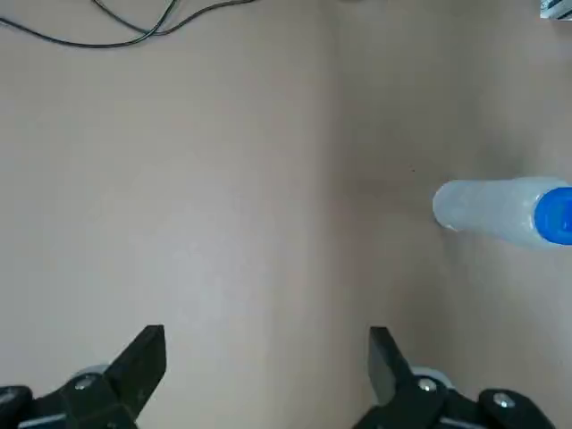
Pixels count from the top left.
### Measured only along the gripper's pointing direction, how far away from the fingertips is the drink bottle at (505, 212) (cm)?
26

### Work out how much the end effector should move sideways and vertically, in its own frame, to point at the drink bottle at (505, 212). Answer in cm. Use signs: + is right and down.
(26, -3)

